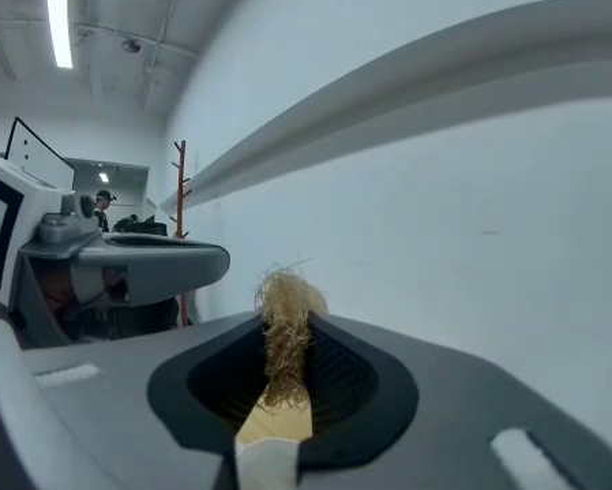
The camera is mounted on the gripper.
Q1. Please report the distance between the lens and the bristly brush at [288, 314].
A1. 0.3 feet

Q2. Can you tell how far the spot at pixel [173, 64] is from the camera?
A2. 5.2 feet

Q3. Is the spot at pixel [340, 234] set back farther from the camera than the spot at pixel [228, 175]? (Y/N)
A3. N

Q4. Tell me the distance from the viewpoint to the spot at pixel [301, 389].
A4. 0.3 feet

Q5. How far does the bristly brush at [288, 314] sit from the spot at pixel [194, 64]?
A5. 8.8 feet

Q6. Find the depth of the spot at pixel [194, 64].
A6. 4.9 feet

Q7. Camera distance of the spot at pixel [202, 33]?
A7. 4.0 feet

